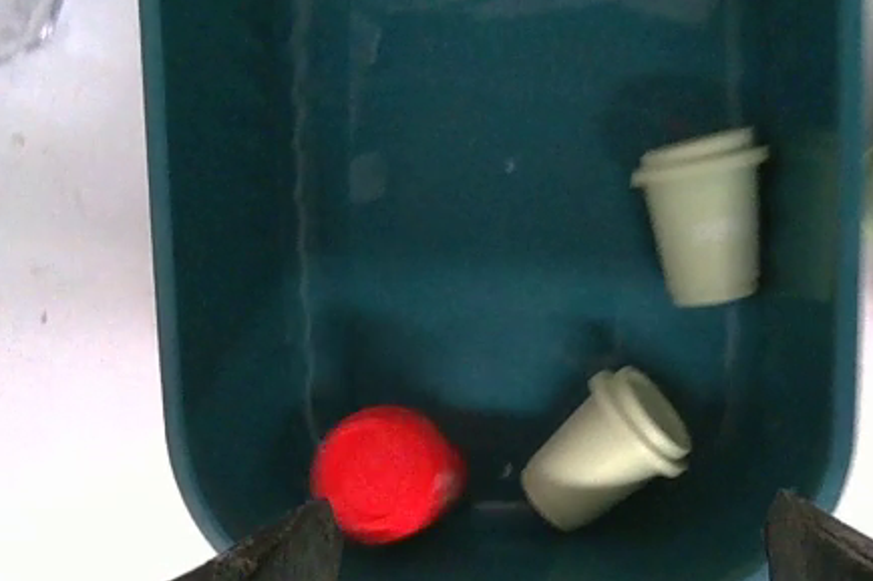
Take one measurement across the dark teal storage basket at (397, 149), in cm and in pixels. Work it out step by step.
Physical size ≈ 16.1 cm
Edge pixels: (157, 271), (855, 271)
Size in pixels = 855 − 157 = 698 px
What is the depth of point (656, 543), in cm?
22.2
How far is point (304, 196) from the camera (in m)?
0.245
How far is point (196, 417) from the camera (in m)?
0.193
